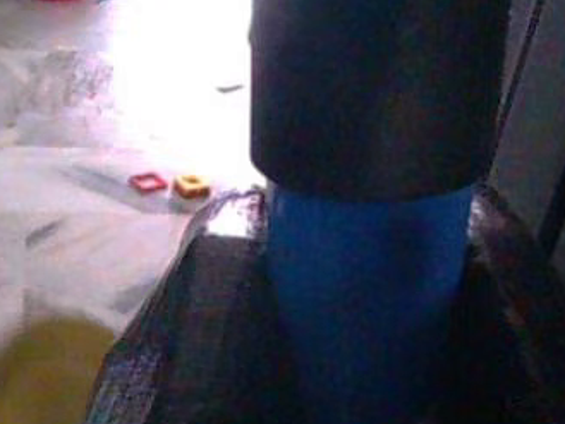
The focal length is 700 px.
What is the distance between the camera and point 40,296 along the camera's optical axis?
109.0 cm

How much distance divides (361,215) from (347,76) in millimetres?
12

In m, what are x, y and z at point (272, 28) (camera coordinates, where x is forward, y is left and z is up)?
(0.060, 0.001, 0.016)

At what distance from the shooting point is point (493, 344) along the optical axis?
6.7 centimetres

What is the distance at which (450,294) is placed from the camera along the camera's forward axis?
6.8cm

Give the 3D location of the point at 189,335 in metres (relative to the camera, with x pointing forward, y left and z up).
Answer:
(0.064, 0.008, -0.011)

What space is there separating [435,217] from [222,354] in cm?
2.2

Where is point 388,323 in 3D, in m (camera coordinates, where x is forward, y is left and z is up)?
(0.065, -0.010, -0.010)

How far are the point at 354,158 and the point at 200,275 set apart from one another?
2.0 centimetres

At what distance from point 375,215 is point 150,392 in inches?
0.97

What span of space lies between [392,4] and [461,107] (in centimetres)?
1.1

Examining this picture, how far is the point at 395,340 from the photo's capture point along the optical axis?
66 millimetres

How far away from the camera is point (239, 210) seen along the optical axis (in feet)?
0.249

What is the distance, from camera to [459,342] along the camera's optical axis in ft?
0.237

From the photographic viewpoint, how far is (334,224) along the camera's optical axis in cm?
6.1

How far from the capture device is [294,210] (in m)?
0.063

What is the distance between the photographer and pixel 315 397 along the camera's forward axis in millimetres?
73
